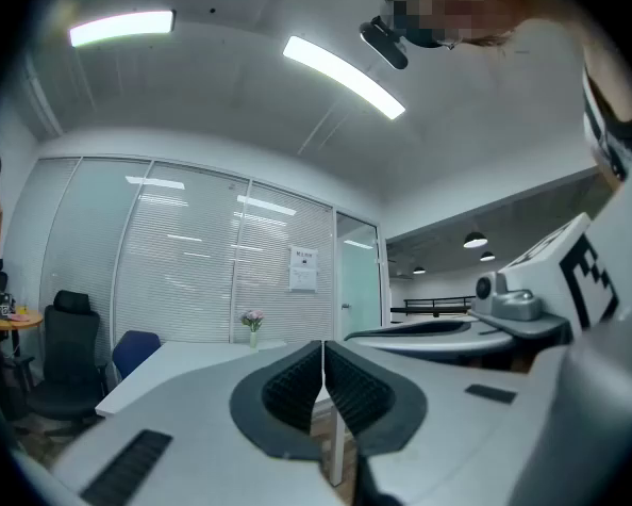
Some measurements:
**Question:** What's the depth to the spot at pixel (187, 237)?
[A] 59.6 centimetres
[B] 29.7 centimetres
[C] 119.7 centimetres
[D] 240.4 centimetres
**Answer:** [C] 119.7 centimetres

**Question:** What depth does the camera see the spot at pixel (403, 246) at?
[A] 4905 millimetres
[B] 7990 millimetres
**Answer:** [A] 4905 millimetres

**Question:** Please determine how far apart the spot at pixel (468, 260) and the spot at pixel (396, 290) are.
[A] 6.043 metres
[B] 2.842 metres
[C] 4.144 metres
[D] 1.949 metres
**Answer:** [B] 2.842 metres

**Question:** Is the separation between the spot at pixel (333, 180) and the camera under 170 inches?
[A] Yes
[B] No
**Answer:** [A] Yes

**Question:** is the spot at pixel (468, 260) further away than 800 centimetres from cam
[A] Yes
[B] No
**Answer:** [B] No

